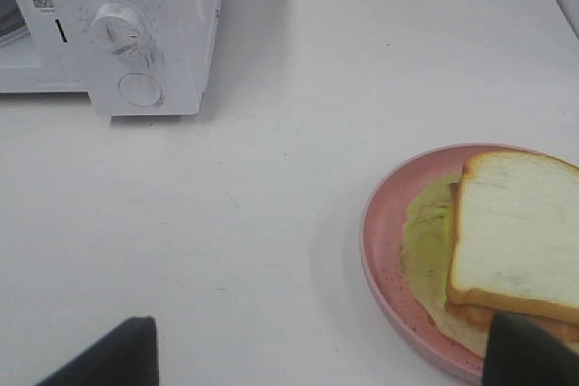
Q: Distance between end-effector fingertips and the sandwich at 531,237, in centimetres?
A: 29.9
Q: Measure the sideways offset of the round pink plate at 384,244 from the jaws. In centimetres, please.
A: right 5.5
